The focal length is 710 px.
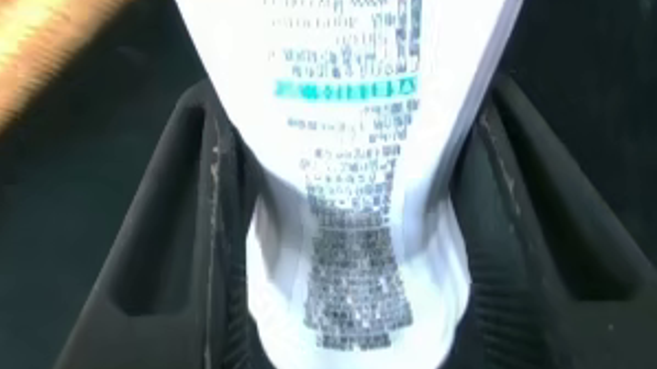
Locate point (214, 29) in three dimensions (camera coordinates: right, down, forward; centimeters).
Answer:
(-1.5, -2.0, 9.1)

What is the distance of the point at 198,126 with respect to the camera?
0.106m

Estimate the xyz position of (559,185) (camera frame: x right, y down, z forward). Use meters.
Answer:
(0.029, 0.000, 0.093)

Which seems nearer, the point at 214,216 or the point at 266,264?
the point at 214,216

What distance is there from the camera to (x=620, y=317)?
7.7cm

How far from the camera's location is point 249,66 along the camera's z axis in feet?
0.301

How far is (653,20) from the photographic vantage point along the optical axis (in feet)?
0.715

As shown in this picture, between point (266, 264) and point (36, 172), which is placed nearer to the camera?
point (266, 264)

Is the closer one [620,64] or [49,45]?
[49,45]

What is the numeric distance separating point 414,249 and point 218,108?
3.7 centimetres

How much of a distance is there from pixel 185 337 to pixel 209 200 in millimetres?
21

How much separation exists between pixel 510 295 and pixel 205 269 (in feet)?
0.124

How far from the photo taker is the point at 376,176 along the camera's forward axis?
101 millimetres

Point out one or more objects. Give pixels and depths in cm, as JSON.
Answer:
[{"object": "bottle", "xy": [346, 51], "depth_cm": 8.8}]

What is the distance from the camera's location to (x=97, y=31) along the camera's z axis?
22.9 cm

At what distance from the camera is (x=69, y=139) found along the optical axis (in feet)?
0.801

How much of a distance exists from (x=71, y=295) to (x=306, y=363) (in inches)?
6.92

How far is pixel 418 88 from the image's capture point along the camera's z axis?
92 mm
